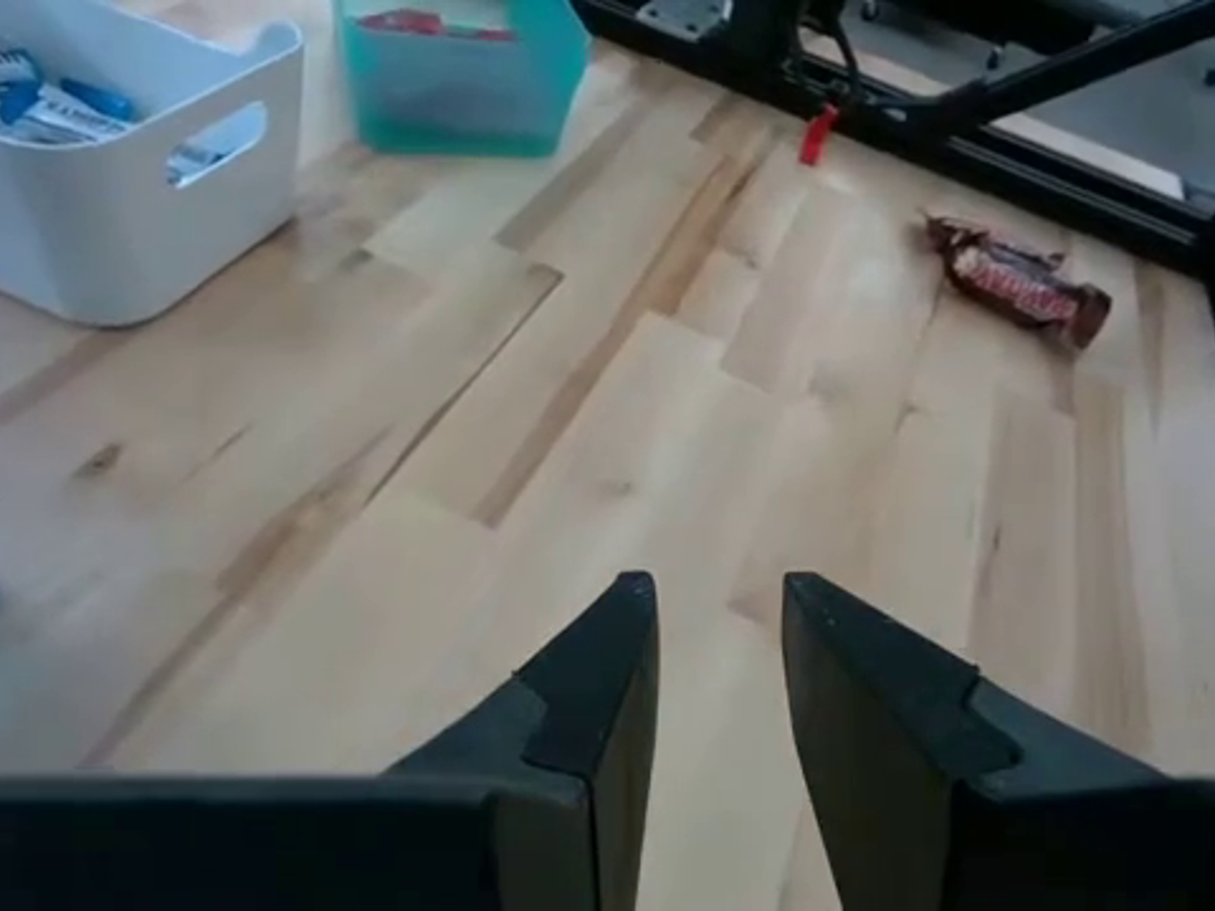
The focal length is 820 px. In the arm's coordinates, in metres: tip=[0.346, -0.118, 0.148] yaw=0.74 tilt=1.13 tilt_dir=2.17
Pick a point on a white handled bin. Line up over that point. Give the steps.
White handled bin: at (64, 223)
Going straight down, the gripper lands: below the image
Offset right in the image ≈ -0.185 m
Offset up in the image ≈ 0.183 m
Image right, in the arm's axes = (cos(yaw), sin(yaw)) = (cos(0.74), sin(0.74)) = (0.738, 0.674)
Image up, in the arm's axes = (-sin(yaw), cos(yaw)) = (-0.674, 0.738)
Move = offset right × image right + offset up × image up = -0.185 × (0.738, 0.674) + 0.183 × (-0.674, 0.738) = (-0.260, 0.010) m
Goal = tip + move = (0.346, -0.118) + (-0.260, 0.010) = (0.086, -0.108) m
Length of the move = √((-0.260)² + 0.010²) = 0.260 m
Lined up already (within 0.02 m)? 0.260 ≥ 0.02, so no
